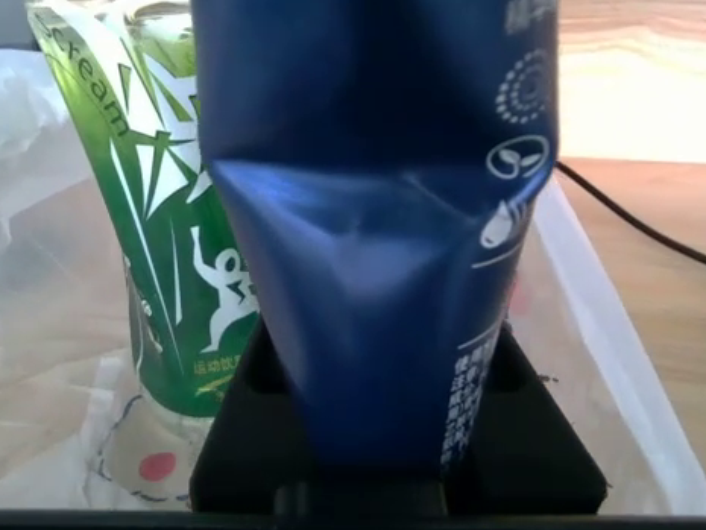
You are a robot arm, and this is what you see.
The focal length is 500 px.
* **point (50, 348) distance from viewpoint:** 20.0 centimeters.
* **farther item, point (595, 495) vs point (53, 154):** Point (53, 154).
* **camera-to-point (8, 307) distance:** 17.7 centimeters.
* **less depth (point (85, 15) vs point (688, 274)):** Point (85, 15).
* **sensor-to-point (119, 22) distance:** 11.7 centimeters.
